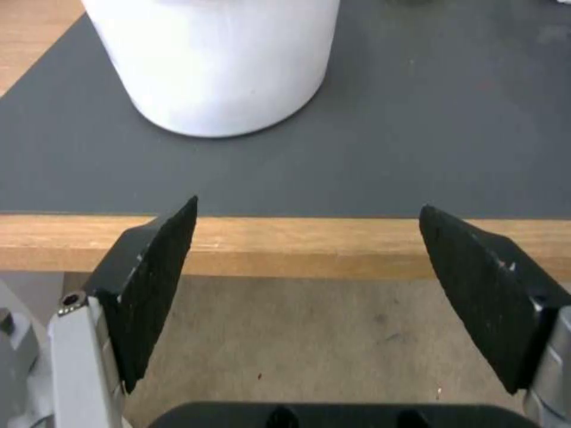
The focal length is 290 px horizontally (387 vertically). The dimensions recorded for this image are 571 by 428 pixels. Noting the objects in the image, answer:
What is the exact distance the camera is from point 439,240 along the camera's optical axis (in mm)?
109

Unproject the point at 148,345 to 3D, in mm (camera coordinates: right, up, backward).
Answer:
(-41, -30, -87)

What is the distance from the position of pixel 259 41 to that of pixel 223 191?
7.9 centimetres

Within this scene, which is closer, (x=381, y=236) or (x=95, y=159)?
(x=381, y=236)

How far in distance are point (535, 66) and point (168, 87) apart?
0.365 metres

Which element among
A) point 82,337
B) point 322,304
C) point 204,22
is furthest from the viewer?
point 322,304

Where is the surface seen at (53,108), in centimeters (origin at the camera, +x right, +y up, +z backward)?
(-21.0, 7.3, -25.9)

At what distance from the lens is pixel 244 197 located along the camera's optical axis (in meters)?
0.202

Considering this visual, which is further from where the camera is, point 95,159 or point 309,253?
point 95,159

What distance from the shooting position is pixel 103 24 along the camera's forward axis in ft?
0.622

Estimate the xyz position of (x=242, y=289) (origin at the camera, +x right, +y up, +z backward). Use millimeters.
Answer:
(-146, -200, -1033)

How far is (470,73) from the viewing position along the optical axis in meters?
0.292

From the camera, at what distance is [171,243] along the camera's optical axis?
10.2 centimetres

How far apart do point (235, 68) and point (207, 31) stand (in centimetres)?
2.5

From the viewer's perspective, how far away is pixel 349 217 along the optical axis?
7.60 inches

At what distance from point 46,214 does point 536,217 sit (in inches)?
13.29

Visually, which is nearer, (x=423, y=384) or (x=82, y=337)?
(x=82, y=337)

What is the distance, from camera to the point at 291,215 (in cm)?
19.3

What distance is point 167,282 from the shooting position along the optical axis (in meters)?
0.098

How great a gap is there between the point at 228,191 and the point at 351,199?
0.284ft

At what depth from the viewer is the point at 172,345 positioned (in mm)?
925

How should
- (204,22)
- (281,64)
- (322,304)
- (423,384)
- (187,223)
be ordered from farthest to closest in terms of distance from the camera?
(322,304), (423,384), (281,64), (204,22), (187,223)

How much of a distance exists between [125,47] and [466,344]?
1.068m
